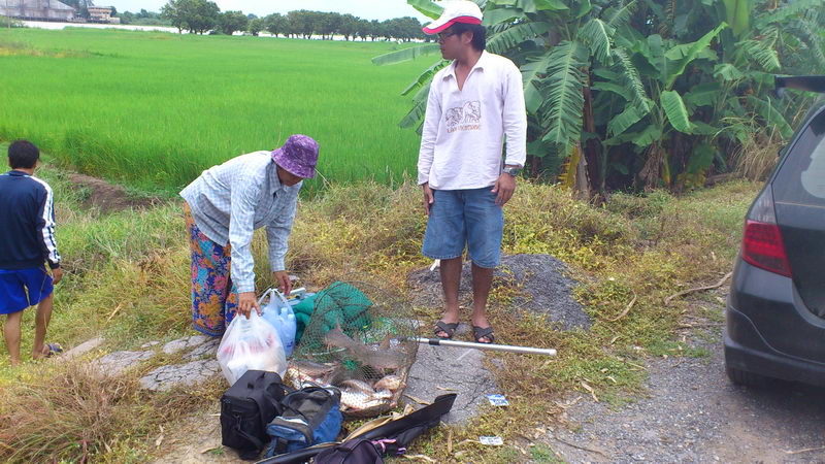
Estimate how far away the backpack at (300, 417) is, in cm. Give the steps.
Endpoints: (267, 426), (342, 425)
Real size ≈ 31.4 cm
Apparent size = sqrt((342 - 267)^2 + (426 - 425)^2) = 75 px
Focal length ≈ 660 px
Depth = focal length * real size / apparent size = 660 * 31.4 / 75 = 276.3 cm
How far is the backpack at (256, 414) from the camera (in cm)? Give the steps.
Endpoints: (271, 372), (240, 458)
Real size ≈ 38.1 cm
Apparent size = sqrt((271 - 240)^2 + (458 - 372)^2) = 91 px
Depth = focal length * real size / apparent size = 660 * 38.1 / 91 = 276.3 cm
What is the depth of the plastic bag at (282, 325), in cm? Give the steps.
Endpoints: (262, 294), (294, 346)
Real size ≈ 32.8 cm
Apparent size = sqrt((294 - 262)^2 + (346 - 294)^2) = 61 px
Depth = focal length * real size / apparent size = 660 * 32.8 / 61 = 354.9 cm
